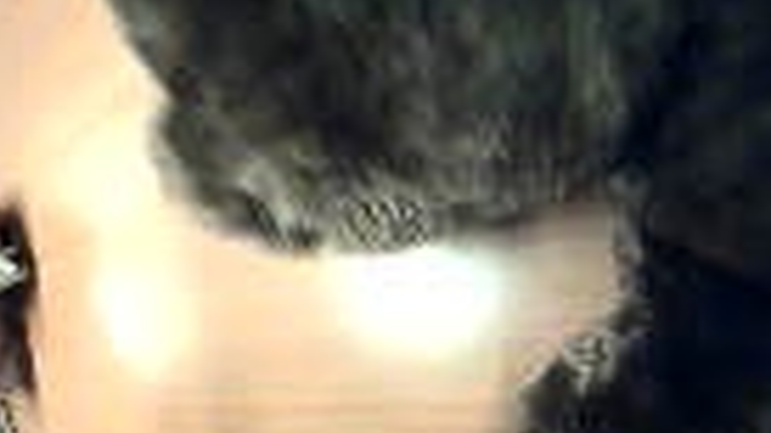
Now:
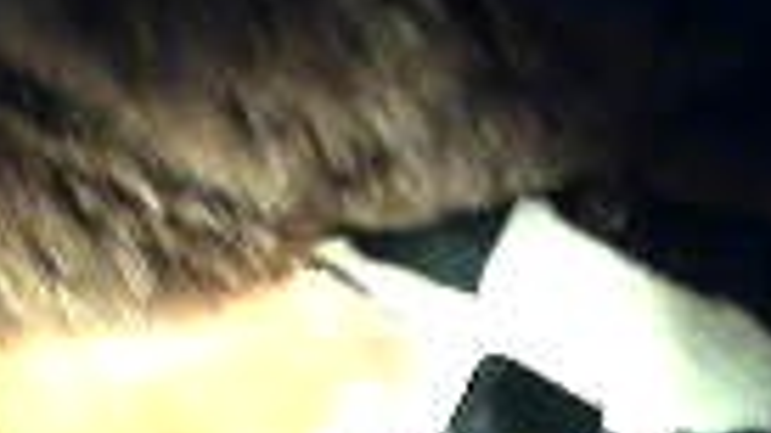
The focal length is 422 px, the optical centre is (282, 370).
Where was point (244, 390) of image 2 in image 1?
[319, 373]
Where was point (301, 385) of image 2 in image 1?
[365, 367]
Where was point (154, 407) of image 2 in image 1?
[235, 390]
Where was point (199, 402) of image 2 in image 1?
[279, 383]
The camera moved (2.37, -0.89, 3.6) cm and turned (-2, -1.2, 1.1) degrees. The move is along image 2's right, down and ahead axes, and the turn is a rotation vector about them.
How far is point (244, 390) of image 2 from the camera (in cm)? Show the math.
In image 1: (319, 373)
Lens distortion: small
Corrected for the turn = (319, 373) rotated by (2, 1.2, -1.1) degrees = (328, 357)
Disparity in x = 328 - 244 = 84 px
Pixels from centre = 328 - 282 = 46 px
Depth = (focal length * move right - pixels from centre * move ahead) / disparity = (422 * 2.37 - 46 * 3.6) / 84 = (1000.14 - 165.6) / 84 = 834.54 / 84 = 9.9 cm
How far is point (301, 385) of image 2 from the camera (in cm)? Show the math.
In image 1: (365, 367)
Lens distortion: small
Corrected for the turn = (365, 367) rotated by (2, 1.2, -1.1) degrees = (374, 351)
Disparity in x = 374 - 301 = 73 px
Pixels from centre = 374 - 282 = 92 px
Depth = (focal length * move right - pixels from centre * move ahead) / disparity = (422 * 2.37 - 92 * 3.6) / 73 = (1000.14 - 331.2) / 73 = 668.94 / 73 = 9.2 cm
